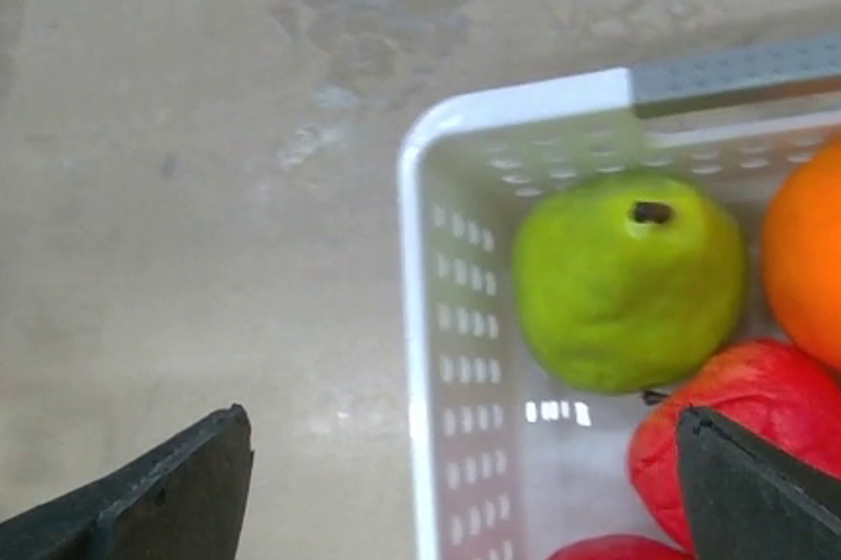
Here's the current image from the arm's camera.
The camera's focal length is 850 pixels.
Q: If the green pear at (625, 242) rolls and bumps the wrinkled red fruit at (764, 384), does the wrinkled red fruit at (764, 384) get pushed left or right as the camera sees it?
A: Right.
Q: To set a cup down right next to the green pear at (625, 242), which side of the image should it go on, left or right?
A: Right.
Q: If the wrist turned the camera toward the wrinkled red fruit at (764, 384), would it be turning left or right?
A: Right.
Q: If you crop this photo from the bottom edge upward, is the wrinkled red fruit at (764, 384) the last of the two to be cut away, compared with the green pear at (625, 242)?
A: No.
